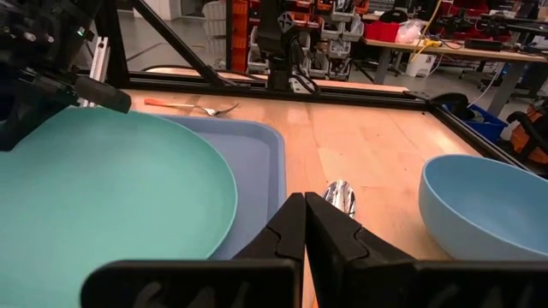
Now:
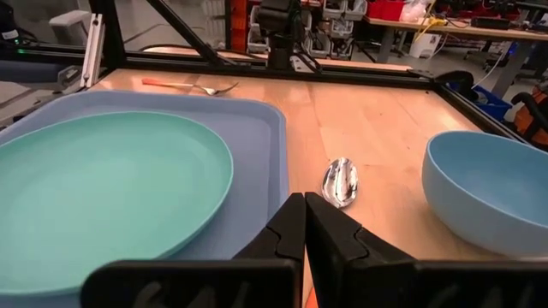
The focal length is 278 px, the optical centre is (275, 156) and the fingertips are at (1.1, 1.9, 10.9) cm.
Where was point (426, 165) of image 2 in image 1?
[422, 188]
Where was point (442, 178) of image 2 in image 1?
[437, 202]
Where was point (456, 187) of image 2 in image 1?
[451, 212]
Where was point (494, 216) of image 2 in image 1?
[490, 242]
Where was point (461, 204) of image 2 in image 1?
[457, 229]
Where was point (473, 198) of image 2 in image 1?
[468, 222]
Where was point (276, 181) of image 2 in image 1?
[275, 201]
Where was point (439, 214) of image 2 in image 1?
[436, 238]
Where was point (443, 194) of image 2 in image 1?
[439, 218]
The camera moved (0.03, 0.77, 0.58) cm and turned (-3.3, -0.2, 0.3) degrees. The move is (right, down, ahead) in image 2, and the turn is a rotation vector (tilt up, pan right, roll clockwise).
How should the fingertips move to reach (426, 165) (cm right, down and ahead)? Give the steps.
Same point in image 1: (422, 188)
Lens distortion: small
Without the rotation = (422, 188) rotated by (3.3, 0.2, -0.3) degrees = (423, 171)
Parallax in y = 171 - 165 = 6 px, too small to triangulate
Depth by eye ≈ 27.4 cm
Right of the camera ≈ 15.1 cm
Down from the camera ≈ 0.9 cm
Offset = (right, down, depth) - fingertips = (15.1, 0.9, 27.4) - (1.1, 1.9, 10.9) = (14.0, -1.0, 16.5) cm
Between the fingers? no
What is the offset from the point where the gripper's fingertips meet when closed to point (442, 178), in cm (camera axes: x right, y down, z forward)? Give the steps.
Same point in image 1: (437, 202)
Lens distortion: small
Without the rotation = (437, 202) rotated by (3.3, 0.2, -0.3) degrees = (437, 185)
Parallax in y = 185 - 178 = 7 px, too small to triangulate
Depth by eye ≈ 24.8 cm
Right of the camera ≈ 15.1 cm
Down from the camera ≈ 2.0 cm
Offset = (right, down, depth) - fingertips = (15.1, 2.0, 24.8) - (1.1, 1.9, 10.9) = (14.0, 0.1, 13.9) cm
Between the fingers? no
